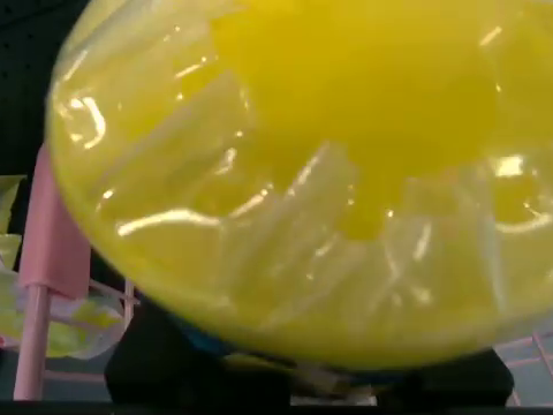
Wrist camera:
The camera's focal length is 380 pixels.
(1) What's the distance from my viewpoint to the spot at (72, 285) (centimeters)? Digits only.
Solution: 15.2
(2) How much distance separates the camera from the spot at (14, 80) (centimeters)? Digits only.
Solution: 34.1
(3) How far into the scene is the spot at (57, 391), counting from the camera (centimeters)? Digits only.
Solution: 33.7
(4) In terms of distance from the camera, does the spot at (54, 20) exceed the spot at (69, 279)? (yes/no)
Solution: Yes
(5) What's the depth of the spot at (7, 20) in this frame (centimeters)? Digits only.
Solution: 29.5
(6) How far are the spot at (76, 265) and the spot at (14, 80) from each other (centimeters)? Digits only.
Solution: 28.5
